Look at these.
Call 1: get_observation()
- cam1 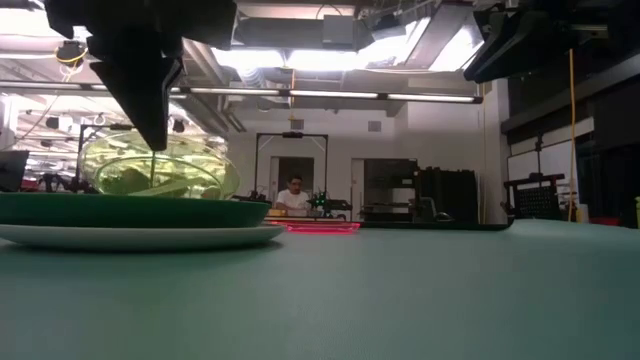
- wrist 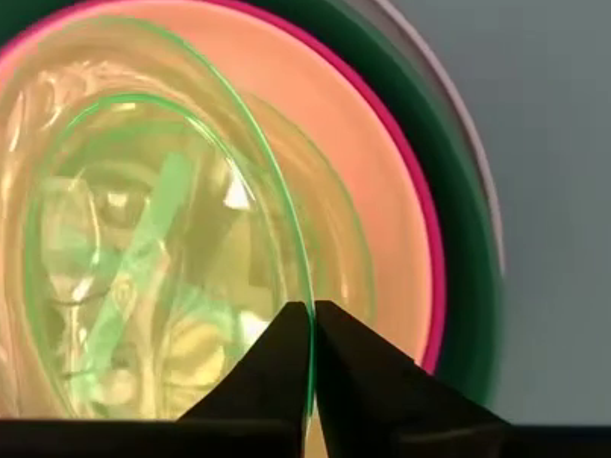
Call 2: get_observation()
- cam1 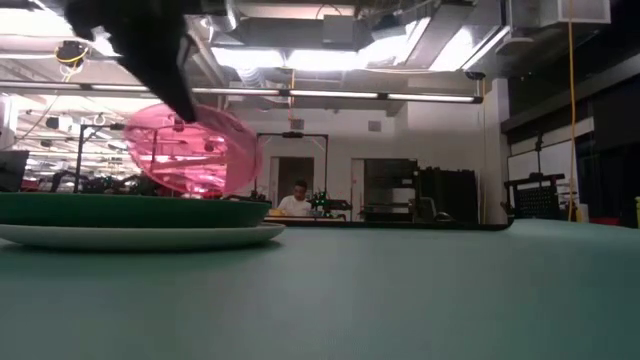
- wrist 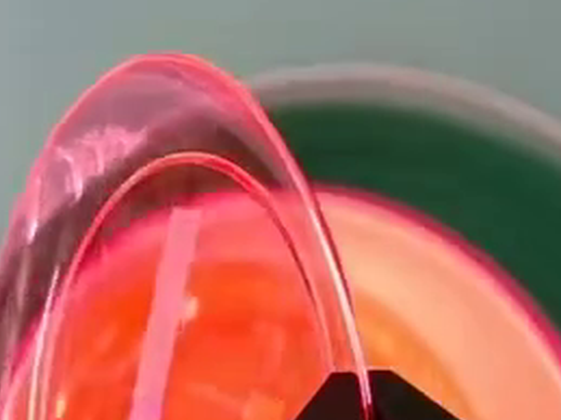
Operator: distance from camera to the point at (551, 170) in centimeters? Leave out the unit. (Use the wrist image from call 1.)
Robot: 17.5
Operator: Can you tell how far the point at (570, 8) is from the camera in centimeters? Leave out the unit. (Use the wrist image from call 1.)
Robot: 16.8
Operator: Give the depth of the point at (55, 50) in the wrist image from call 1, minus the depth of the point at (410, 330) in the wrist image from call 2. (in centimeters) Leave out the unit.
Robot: -4.4
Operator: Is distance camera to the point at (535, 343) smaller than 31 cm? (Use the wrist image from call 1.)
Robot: Yes
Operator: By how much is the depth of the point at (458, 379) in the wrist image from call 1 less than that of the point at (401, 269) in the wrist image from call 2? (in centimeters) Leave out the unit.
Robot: 3.4
